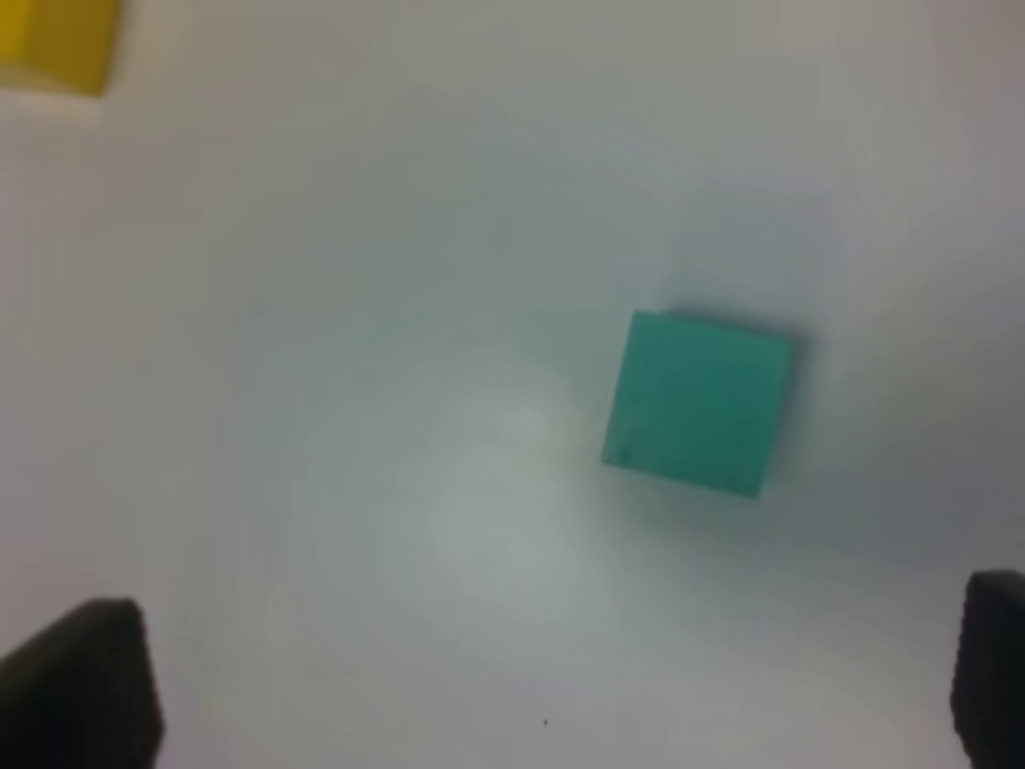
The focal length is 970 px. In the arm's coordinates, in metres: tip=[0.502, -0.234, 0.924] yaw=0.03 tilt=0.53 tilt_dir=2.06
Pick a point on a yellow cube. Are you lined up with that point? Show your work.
Yellow cube: at (55, 40)
Where the gripper would land: (654, 530)
Gap right in the picture ~ -0.185 m
Gap up in the picture ~ 0.155 m
Picture right, in the arm's axes = (cos(yaw), sin(yaw)) = (cos(0.03), sin(0.03)) = (1.000, 0.030)
Picture up, in the arm's axes = (-sin(yaw), cos(yaw)) = (-0.030, 1.000)
Move = gap right * picture right + gap up * picture up = -0.185 * (1.000, 0.030) + 0.155 * (-0.030, 1.000) = (-0.190, 0.149) m
Target = tip + move = (0.502, -0.234) + (-0.190, 0.149) = (0.312, -0.085) m
Distance to move = sqrt((-0.190)**2 + 0.149**2) = 0.241 m
Lined up (within 0.02 m)? 0.241 >= 0.02, so no
